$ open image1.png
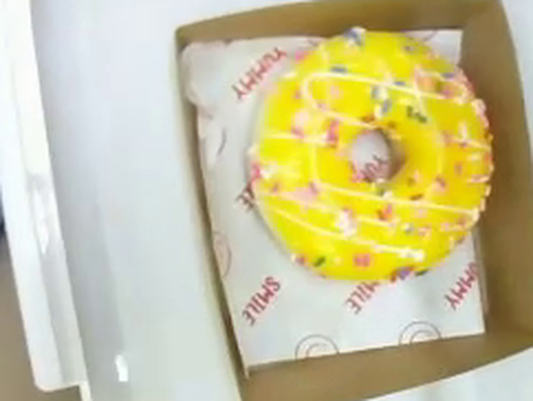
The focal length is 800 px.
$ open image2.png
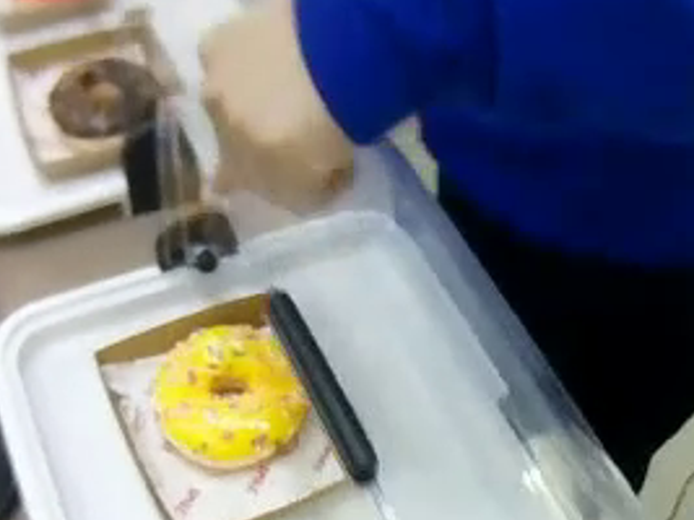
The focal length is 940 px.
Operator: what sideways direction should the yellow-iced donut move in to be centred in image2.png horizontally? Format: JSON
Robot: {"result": "right"}
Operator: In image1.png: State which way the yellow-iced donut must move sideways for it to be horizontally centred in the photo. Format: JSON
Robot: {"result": "left"}
